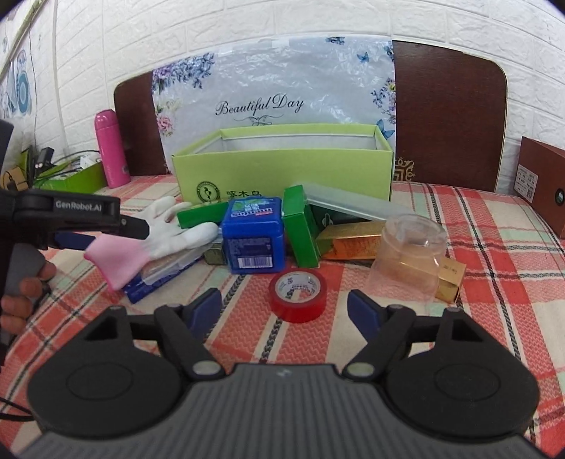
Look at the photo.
**Question:** What depth does the camera see the green box @ column 283, row 162 at?
**Answer:** 0.294 m

**Question:** For the log: distance between the glove @ column 155, row 237 and the spot at pixel column 167, row 264?
**Answer:** 0.042 m

**Question:** How far does the camera sit from the glove @ column 155, row 237?
**Answer:** 0.256 m

**Question:** Looking at this photo, what's the depth of the spot at pixel column 223, row 30?
**Answer:** 0.388 m

**Question:** Which is nearer to us in this shot, the spot at pixel column 83, row 311 or the spot at pixel column 189, row 350?
**Answer:** The spot at pixel column 189, row 350

**Question:** Please tell me whether the spot at pixel column 255, row 36 or the spot at pixel column 167, row 264 is farther from the camera.
**Answer:** The spot at pixel column 255, row 36

